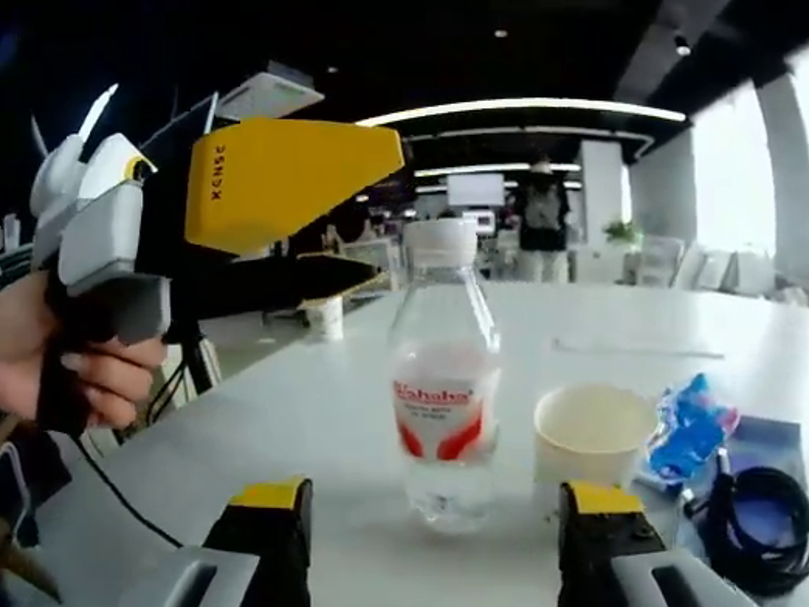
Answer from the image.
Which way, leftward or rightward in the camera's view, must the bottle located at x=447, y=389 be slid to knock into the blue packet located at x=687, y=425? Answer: rightward
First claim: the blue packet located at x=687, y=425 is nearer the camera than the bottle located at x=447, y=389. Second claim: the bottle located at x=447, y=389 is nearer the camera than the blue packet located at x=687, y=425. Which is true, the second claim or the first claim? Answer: the second claim
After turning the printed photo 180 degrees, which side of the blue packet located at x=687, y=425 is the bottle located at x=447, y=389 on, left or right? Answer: right
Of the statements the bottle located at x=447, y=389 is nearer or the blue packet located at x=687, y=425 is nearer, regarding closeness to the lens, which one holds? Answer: the bottle is nearer
